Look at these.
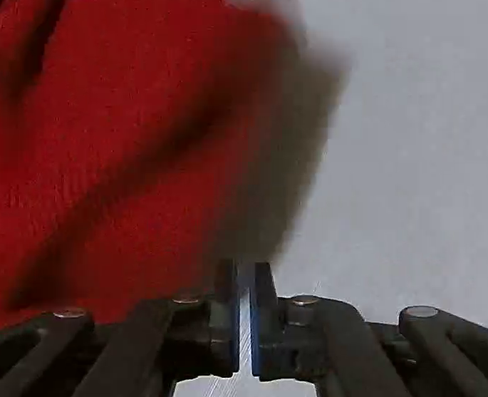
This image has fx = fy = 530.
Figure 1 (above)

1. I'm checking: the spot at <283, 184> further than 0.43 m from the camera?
no
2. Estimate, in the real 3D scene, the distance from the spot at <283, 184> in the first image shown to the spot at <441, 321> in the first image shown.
0.208 m
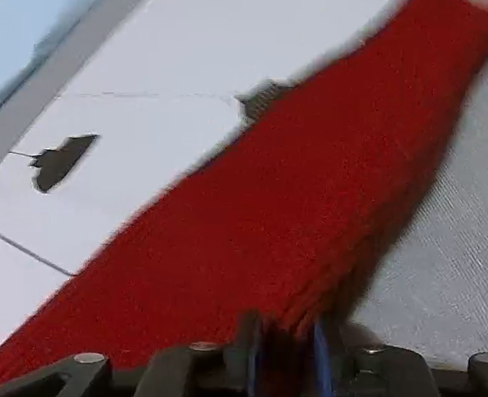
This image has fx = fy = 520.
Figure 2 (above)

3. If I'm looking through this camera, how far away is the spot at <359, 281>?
0.184 m
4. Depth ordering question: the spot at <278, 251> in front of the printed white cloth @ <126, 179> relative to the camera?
yes
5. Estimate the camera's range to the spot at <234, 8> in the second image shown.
0.390 m
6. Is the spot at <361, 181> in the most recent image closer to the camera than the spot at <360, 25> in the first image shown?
yes
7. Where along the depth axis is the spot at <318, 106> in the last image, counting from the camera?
0.247 m
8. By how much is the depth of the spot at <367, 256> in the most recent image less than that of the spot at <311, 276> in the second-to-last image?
0.080 m
